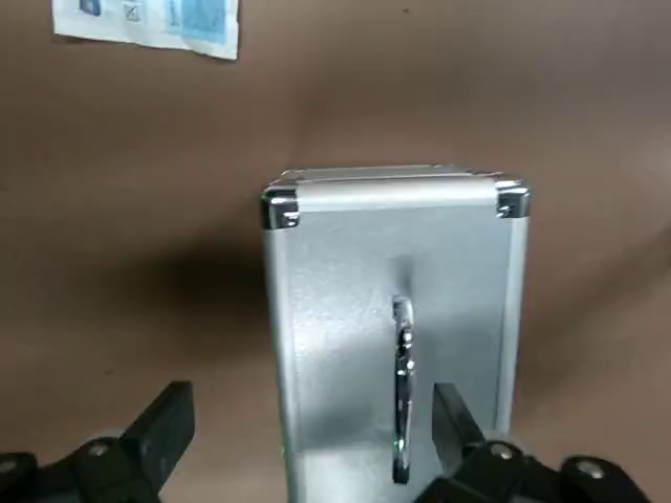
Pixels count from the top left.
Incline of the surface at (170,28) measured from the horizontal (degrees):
13 degrees
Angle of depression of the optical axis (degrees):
75 degrees
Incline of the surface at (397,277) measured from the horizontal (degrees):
0 degrees
